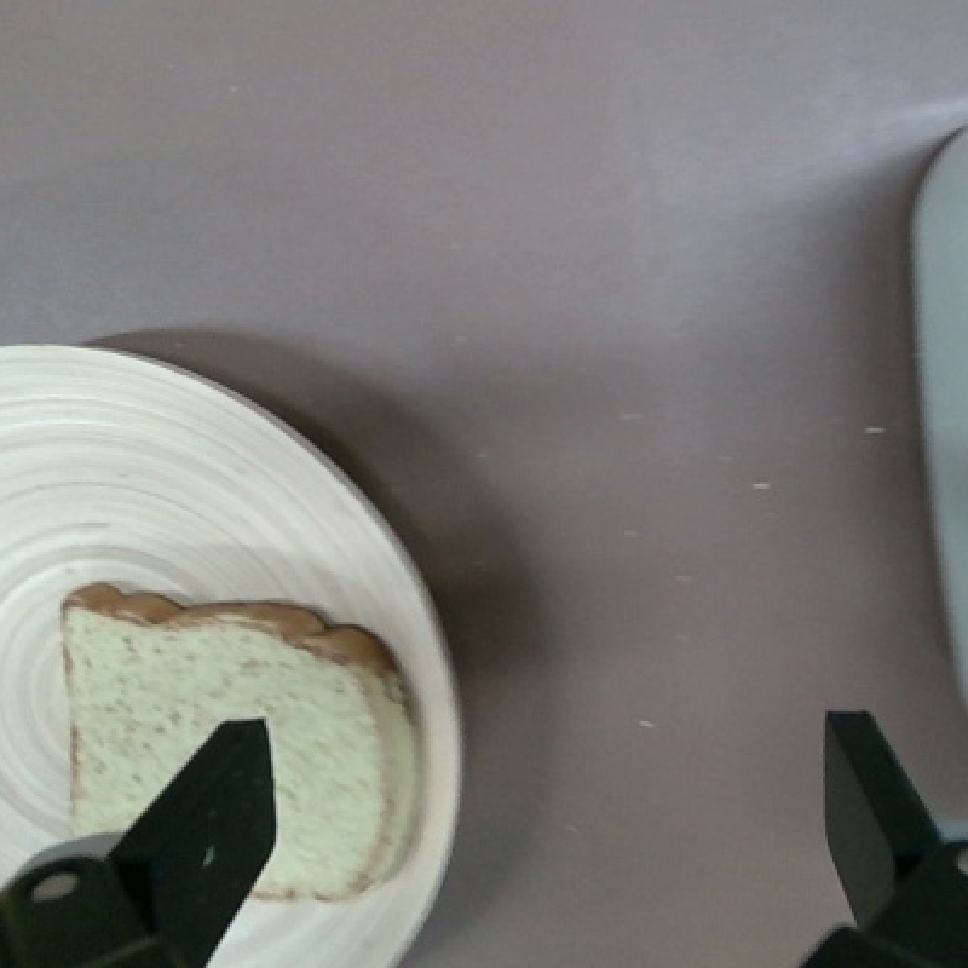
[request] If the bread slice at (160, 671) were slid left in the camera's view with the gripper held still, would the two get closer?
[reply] no
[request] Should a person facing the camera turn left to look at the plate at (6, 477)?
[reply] no
